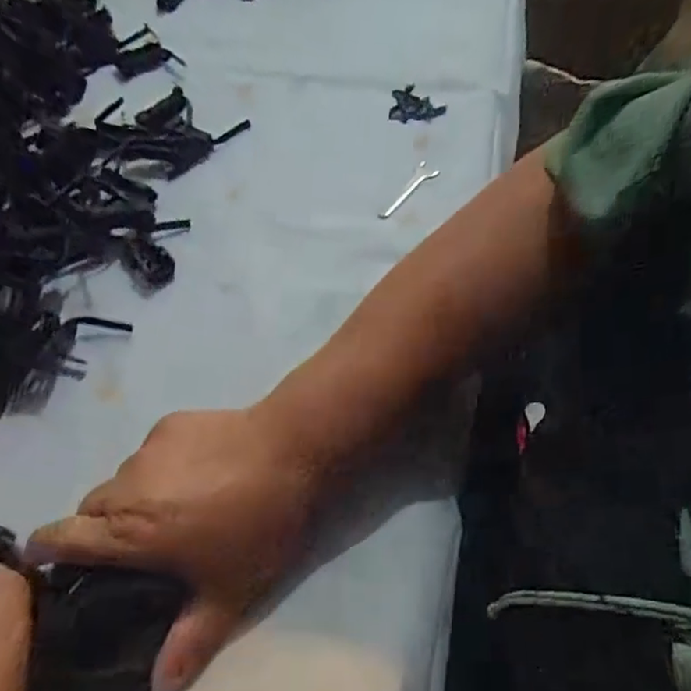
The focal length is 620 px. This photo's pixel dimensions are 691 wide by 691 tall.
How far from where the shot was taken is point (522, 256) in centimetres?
28.4

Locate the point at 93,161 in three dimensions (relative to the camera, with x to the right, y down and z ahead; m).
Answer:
(-0.187, -0.138, 0.477)

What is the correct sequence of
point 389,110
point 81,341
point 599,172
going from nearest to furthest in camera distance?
1. point 599,172
2. point 81,341
3. point 389,110

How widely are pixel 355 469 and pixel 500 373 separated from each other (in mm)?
82

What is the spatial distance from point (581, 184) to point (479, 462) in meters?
0.137

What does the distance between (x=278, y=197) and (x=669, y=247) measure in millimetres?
290

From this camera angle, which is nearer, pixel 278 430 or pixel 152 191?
pixel 278 430

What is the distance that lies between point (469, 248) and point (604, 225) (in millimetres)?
65

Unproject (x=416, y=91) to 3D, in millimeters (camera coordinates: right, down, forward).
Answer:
(59, -206, 497)

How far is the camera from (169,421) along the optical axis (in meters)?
0.307

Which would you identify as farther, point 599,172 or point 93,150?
point 93,150

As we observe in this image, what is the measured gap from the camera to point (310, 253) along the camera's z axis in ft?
1.425

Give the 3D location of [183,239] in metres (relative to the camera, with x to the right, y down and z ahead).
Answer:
(-0.112, -0.075, 0.442)

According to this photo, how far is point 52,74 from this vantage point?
548 mm

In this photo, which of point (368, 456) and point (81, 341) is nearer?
point (368, 456)

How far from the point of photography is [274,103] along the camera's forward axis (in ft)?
1.658

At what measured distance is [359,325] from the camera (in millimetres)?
303

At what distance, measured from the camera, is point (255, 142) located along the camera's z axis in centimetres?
48.9

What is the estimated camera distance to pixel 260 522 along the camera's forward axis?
0.288 meters

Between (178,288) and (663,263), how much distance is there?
0.972 ft

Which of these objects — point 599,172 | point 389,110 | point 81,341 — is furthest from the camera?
point 389,110

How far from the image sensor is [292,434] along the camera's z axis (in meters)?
0.290

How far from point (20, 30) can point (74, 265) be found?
0.829 ft
